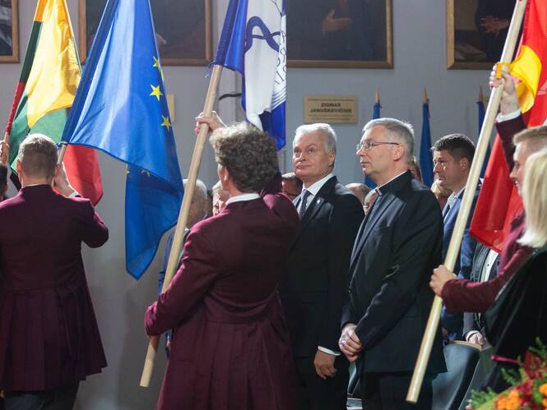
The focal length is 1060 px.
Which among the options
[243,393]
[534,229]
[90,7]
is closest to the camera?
[534,229]

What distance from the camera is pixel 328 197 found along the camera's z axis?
553 cm

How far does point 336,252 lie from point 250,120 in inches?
35.0

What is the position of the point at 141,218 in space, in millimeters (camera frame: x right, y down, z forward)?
(-712, 70, 5821)

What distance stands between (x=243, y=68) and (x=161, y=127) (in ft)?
1.79

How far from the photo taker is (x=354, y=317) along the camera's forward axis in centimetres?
513

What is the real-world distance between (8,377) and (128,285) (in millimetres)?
3463

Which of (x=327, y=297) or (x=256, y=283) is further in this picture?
(x=327, y=297)

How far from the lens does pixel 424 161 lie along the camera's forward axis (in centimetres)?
889

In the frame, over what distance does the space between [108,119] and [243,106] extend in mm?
731

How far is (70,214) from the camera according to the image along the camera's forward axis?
5.63 metres

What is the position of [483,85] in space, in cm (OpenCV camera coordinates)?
(186, -106, 933)

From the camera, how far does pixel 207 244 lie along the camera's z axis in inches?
176

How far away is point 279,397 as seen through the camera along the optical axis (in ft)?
15.2

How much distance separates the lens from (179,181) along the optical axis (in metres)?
5.83

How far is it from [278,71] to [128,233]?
3.94ft

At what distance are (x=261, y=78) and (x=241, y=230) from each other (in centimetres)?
153

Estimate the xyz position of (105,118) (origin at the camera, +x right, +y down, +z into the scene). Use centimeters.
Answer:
(-90, -47, 576)

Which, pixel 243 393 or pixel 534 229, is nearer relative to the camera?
pixel 534 229

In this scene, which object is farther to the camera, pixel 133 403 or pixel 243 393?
pixel 133 403

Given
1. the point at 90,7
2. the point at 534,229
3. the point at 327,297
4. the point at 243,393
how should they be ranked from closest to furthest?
the point at 534,229, the point at 243,393, the point at 327,297, the point at 90,7

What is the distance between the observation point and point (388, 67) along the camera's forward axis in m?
9.23

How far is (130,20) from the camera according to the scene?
605 centimetres
